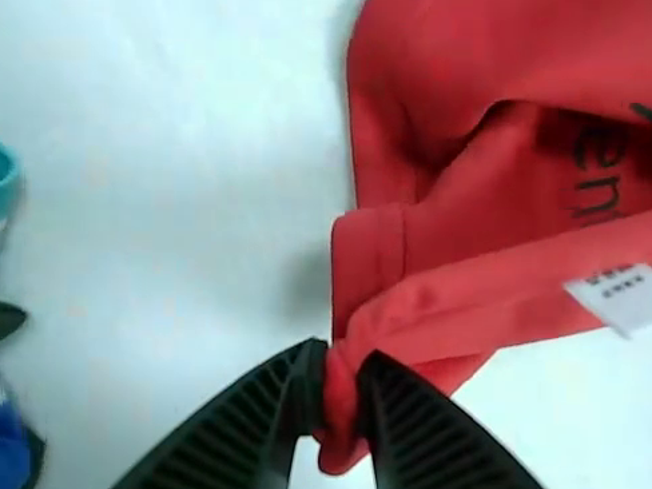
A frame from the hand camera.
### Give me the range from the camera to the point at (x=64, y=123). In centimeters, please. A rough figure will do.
The depth is 17 centimeters.

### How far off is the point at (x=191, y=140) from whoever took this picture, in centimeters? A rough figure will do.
17 centimeters, roughly.

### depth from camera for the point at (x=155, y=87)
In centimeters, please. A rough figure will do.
17 centimeters from the camera.

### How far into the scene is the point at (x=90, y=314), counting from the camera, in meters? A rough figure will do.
The camera is 0.19 meters from the point at (x=90, y=314).

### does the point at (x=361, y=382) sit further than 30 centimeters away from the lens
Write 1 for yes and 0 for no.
0

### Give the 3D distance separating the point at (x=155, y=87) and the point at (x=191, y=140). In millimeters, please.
It's about 17 millimeters.

